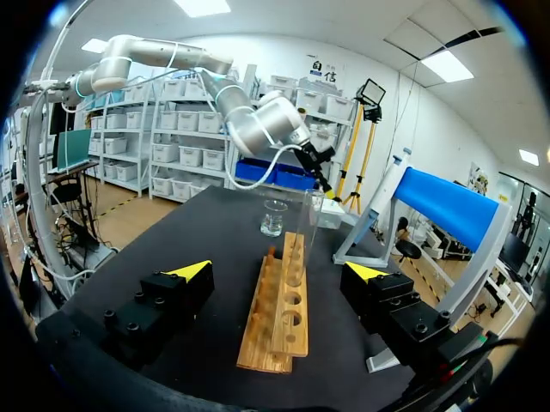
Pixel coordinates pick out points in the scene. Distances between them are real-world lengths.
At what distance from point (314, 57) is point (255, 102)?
121.9cm

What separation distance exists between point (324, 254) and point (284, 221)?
0.188m

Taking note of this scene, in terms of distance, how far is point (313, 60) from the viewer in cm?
189.6

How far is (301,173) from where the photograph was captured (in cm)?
218.9

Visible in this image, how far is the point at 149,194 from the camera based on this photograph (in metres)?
2.094

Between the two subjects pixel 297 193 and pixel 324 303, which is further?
pixel 297 193

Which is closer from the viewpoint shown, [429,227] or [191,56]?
[191,56]

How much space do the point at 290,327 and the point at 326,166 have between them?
2.354m

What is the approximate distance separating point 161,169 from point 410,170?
287.1 cm

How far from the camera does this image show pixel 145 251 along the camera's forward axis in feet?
0.994

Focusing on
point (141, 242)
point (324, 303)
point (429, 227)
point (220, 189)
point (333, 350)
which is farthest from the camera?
point (429, 227)

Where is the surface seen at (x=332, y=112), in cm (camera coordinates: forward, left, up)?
(167.9, -55.9, 92.0)

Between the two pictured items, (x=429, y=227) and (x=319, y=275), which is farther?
(x=429, y=227)

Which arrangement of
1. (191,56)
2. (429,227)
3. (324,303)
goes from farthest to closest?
(429,227) > (191,56) > (324,303)

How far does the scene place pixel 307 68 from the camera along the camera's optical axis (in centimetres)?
194.4

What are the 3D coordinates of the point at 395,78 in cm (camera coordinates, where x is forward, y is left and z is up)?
(183.7, -177.4, 185.5)

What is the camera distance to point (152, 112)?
6.643 feet

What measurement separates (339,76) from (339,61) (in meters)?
0.268

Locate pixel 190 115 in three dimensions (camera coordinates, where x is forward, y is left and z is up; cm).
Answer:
(174.1, 101.4, 98.3)

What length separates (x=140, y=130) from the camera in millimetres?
1738

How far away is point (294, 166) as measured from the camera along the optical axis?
2.349m

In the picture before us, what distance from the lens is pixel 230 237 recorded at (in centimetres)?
44.3

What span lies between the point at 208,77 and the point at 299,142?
39.1cm
